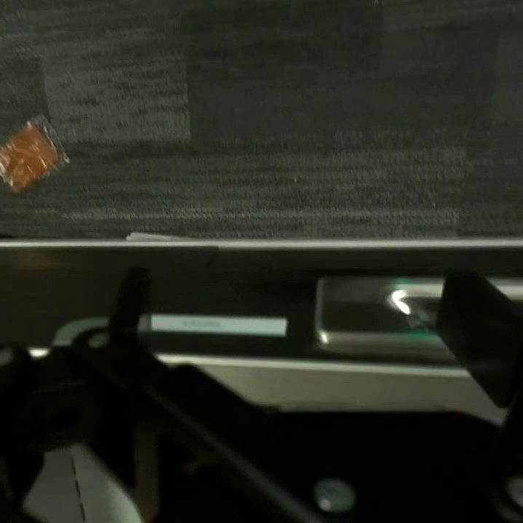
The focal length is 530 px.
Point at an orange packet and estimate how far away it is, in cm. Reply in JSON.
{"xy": [25, 155], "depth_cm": 122.3}
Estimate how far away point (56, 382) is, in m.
0.109
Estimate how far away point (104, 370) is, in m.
0.103
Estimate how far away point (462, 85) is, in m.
1.001
